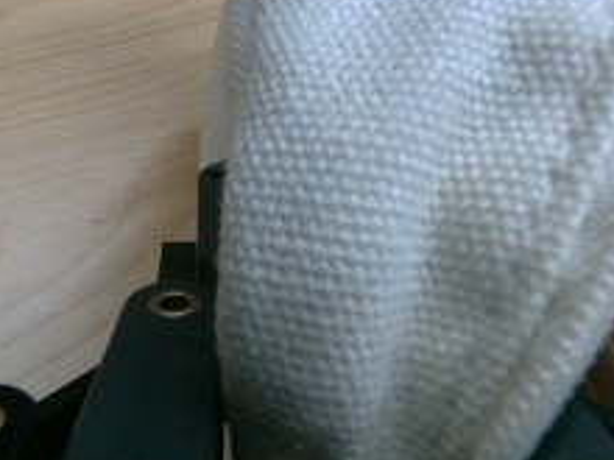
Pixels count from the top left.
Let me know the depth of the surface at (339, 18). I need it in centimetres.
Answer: I'd say 6.3 cm.
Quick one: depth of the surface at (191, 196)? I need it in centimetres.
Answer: Its depth is about 22.0 cm.
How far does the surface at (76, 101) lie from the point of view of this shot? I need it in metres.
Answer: Maybe 0.221 m.
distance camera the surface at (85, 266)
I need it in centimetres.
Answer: Somewhere near 18.2 cm.
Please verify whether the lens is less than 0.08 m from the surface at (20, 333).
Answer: no
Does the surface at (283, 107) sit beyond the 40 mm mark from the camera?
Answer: yes
